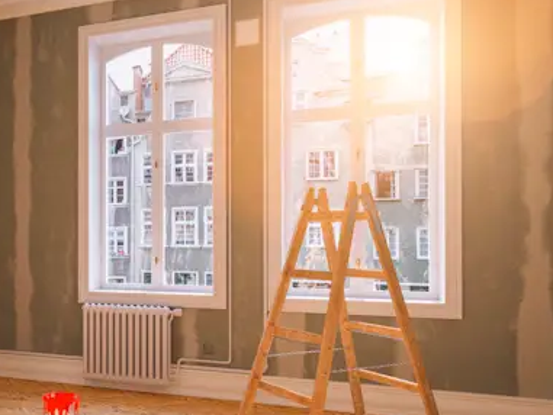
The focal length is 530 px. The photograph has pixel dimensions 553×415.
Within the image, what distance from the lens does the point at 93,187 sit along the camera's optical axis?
398 centimetres

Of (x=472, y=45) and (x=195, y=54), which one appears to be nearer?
(x=472, y=45)

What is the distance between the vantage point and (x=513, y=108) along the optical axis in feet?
11.1

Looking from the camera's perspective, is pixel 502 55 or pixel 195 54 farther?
pixel 195 54

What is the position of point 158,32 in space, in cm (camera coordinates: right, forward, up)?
(-91, 405, 134)

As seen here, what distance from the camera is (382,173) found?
149 inches

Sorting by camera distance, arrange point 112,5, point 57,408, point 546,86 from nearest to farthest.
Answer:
point 57,408 → point 546,86 → point 112,5

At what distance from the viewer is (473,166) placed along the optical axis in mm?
3434

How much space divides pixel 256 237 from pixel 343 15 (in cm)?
165

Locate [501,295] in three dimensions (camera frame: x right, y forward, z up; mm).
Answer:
(1310, 3355, -528)

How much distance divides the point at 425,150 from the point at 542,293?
1.16m

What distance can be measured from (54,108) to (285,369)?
8.66 ft

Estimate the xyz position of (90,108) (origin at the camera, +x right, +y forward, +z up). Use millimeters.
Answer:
(-1442, 3983, 768)

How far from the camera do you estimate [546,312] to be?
10.8 feet

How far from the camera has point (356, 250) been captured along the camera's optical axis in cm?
369

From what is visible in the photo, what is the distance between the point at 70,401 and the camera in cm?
254

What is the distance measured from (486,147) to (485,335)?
1.13 m

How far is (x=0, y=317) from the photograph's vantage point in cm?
403

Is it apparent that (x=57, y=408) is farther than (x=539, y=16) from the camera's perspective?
No

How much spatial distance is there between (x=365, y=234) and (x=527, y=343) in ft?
3.73

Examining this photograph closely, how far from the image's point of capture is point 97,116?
408 centimetres

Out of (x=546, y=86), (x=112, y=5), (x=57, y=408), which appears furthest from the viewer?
(x=112, y=5)

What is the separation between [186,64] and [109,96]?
67 cm
